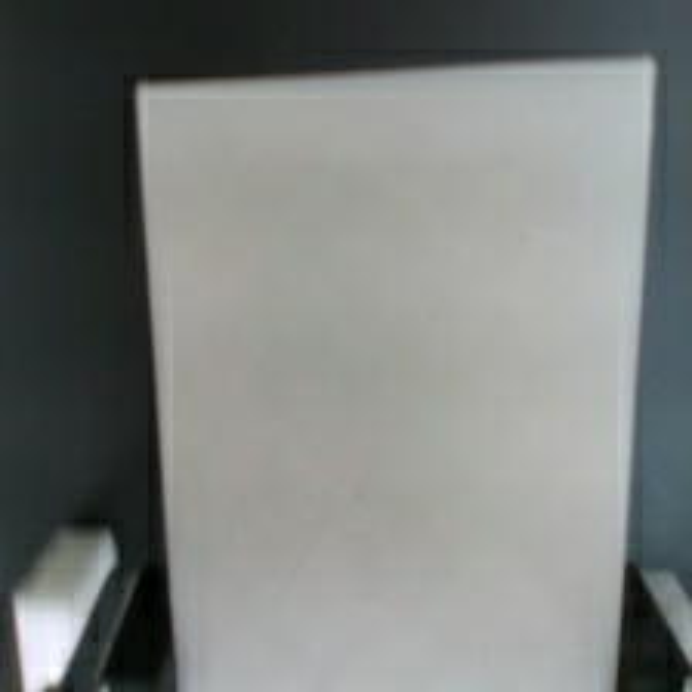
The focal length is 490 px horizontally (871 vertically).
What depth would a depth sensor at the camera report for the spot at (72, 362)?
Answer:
Approximately 6.3 inches.
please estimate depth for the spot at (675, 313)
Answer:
Approximately 6.2 inches.
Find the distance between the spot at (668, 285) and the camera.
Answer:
Approximately 6.1 inches.
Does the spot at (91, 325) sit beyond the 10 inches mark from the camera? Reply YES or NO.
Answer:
NO.
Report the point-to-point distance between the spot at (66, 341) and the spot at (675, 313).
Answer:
Approximately 7.7 inches.
